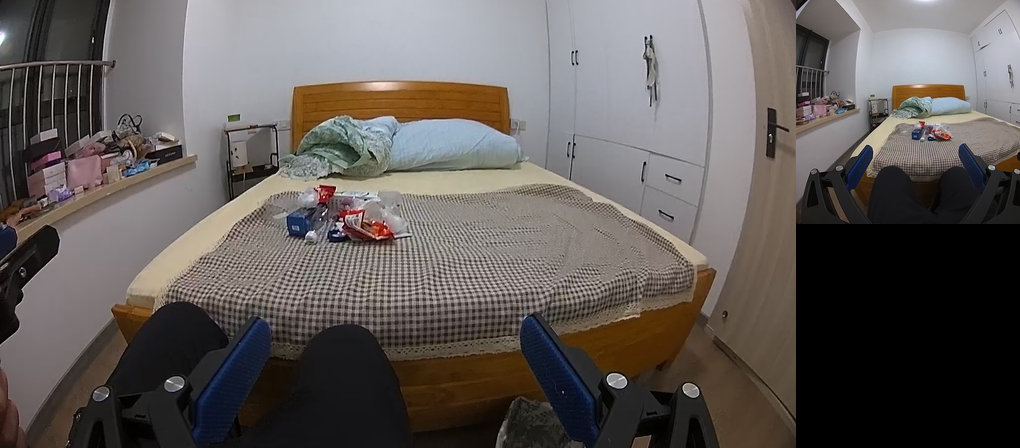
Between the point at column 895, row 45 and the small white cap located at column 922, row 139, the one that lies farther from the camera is the point at column 895, row 45.
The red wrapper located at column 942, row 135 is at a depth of 708 mm.
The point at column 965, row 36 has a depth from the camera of 2155 mm.
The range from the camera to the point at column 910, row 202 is 221 mm.
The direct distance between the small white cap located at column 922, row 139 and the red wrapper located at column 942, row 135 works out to 141 mm.
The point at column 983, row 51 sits 1716 mm from the camera.
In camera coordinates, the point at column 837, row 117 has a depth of 1183 mm.
